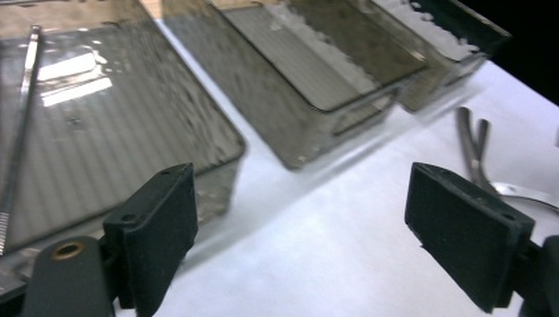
depth at the thin metal utensil located at (20, 112): 0.225 m
true distance the thin metal utensil located at (20, 112) to the surface at (361, 259): 0.293 m
the surface at (361, 259) z distance from camera: 0.222 m
depth to the surface at (444, 251): 0.080 m
